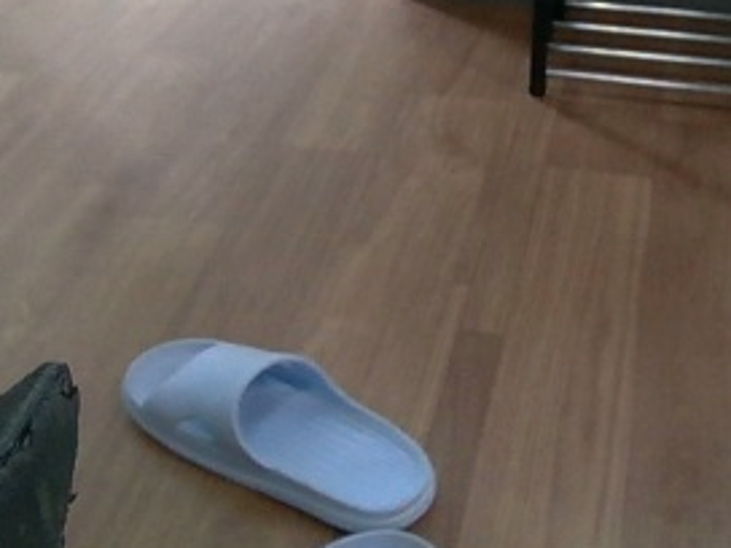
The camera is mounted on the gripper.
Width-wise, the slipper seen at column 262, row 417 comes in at 90 mm.
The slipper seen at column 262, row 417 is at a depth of 730 mm.
